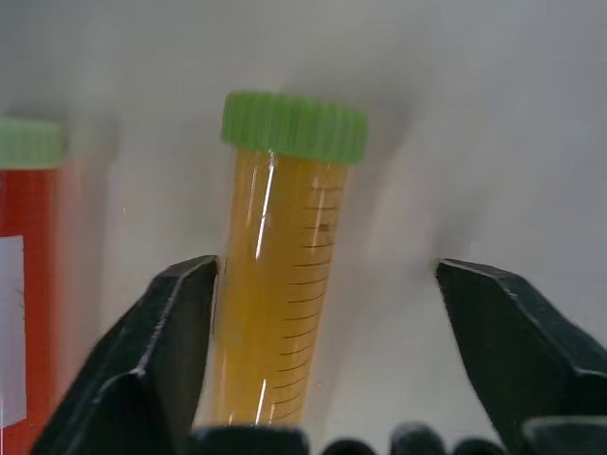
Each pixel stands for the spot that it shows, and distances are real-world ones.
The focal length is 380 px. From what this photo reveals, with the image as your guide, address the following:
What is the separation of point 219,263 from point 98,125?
56 millimetres

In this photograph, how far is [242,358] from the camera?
97 millimetres

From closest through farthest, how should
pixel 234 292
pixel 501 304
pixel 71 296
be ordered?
pixel 501 304 < pixel 234 292 < pixel 71 296

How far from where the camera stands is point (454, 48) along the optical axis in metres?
0.098

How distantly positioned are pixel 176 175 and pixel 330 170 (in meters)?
0.049

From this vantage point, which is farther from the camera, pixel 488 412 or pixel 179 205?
pixel 179 205

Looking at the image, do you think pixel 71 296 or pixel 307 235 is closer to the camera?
pixel 307 235

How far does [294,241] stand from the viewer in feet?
0.290

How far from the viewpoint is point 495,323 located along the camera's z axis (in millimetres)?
75

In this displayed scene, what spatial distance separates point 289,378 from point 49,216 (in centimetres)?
8.6

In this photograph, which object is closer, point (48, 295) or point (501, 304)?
point (501, 304)

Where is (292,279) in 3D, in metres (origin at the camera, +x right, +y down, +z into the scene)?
(-0.001, 0.013, 0.091)

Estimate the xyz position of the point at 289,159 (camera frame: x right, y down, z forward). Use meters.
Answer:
(-0.002, -0.015, 0.084)

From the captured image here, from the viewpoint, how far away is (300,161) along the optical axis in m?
0.084

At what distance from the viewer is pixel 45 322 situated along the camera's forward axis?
11.6cm

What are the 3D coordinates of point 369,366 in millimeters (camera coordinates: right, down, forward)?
(22, 43, 115)

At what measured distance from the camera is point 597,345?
0.061m

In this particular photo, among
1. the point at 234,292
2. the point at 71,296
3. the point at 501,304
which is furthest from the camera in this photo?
the point at 71,296

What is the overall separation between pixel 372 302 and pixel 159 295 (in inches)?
2.53

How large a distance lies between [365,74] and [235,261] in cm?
6.1

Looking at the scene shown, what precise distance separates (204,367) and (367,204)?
61 mm

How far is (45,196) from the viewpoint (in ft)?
0.358

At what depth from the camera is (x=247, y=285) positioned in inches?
3.59
